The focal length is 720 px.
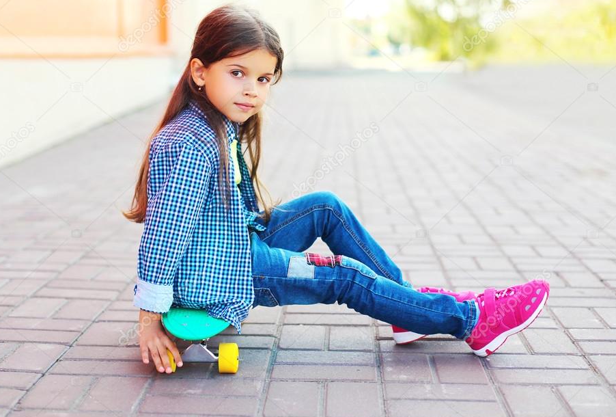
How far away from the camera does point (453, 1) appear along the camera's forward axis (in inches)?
845

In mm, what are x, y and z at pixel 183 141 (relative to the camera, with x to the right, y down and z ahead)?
(-366, -197, 2114)

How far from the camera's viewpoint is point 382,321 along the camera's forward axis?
2614 millimetres

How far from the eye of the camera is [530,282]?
7.84ft

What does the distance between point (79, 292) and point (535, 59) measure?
625 inches

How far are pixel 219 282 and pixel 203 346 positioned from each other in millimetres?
260

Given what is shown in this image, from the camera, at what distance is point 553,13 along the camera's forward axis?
48.5 ft

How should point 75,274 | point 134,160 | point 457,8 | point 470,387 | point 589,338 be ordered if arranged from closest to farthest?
1. point 470,387
2. point 589,338
3. point 75,274
4. point 134,160
5. point 457,8

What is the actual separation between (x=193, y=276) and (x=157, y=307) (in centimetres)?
14

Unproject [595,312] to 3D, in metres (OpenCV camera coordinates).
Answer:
(1.10, 0.40, 2.80)

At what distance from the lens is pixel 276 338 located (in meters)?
2.55

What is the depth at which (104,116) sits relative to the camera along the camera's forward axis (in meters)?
8.90

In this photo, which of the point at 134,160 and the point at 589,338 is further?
the point at 134,160

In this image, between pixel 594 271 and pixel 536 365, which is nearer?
pixel 536 365

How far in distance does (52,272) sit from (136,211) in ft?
3.66

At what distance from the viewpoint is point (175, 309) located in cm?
220

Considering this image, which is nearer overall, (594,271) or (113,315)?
(113,315)

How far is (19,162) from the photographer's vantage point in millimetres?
6195

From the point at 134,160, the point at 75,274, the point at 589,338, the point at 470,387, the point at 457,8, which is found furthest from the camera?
the point at 457,8

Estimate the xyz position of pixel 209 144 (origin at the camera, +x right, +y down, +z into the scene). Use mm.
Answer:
(-293, -190, 2142)

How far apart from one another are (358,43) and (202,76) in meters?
37.9

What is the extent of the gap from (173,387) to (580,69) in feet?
43.0

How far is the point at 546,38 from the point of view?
15.9 metres
